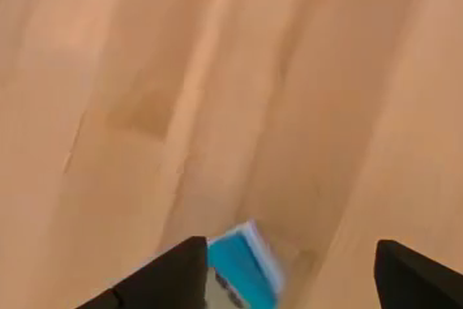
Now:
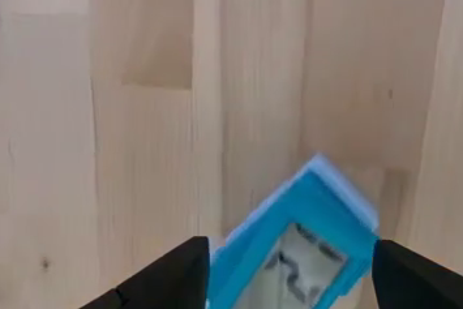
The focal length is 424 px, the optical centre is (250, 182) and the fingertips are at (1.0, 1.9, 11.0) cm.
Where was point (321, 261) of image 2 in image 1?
[227, 306]
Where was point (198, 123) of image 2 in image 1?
[161, 169]
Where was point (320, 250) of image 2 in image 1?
[229, 297]
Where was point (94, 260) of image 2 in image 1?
[36, 264]
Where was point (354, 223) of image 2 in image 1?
[262, 282]
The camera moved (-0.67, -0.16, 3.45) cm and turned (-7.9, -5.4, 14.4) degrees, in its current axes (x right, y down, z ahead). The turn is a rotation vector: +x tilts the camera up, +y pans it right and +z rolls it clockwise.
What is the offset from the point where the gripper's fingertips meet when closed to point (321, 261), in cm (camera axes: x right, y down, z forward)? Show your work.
In image 1: (227, 306)
Lens distortion: small
Corrected for the turn = (227, 306) rotated by (7.9, 5.4, -14.4) degrees = (290, 242)
Parallax in x = 290 - 321 = -31 px
Pixels from centre = 290 - 250 = 40 px
Depth = (focal length × move right - pixels from centre × move ahead) / parallax = (424 × (-0.67) - 40 × 3.45) / (-31) = (-284.08 - 138) / (-31) = -422.08 / (-31) = 13.6 cm
Right of the camera = (x - centre x) × depth / focal length = (321 - 250) × 13.6 / 424 = 2.3 cm
Down from the camera = (y - centre y) × depth / focal length = (261 - 182) × 13.6 / 424 = 2.5 cm
Offset = (right, down, depth) - fingertips = (2.3, 2.5, 13.6) - (1.0, 1.9, 11.0) = (1.3, 0.6, 2.6) cm
Between the fingers? no
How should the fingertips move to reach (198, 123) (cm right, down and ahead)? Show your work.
In image 1: (161, 169)
Lens distortion: small
Corrected for the turn = (161, 169) rotated by (7.9, 5.4, -14.4) degrees = (193, 129)
Parallax in y = 129 - 123 = 6 px, too small to triangulate
Depth by eye ≈ 17.9 cm
Right of the camera = (x - centre x) × depth / focal length = (198 - 250) × 17.9 / 424 = -2.2 cm
Down from the camera = (y - centre y) × depth / focal length = (123 - 182) × 17.9 / 424 = -2.5 cm
Offset = (right, down, depth) - fingertips = (-2.2, -2.5, 17.9) - (1.0, 1.9, 11.0) = (-3.2, -4.4, 6.9) cm
Between the fingers? no
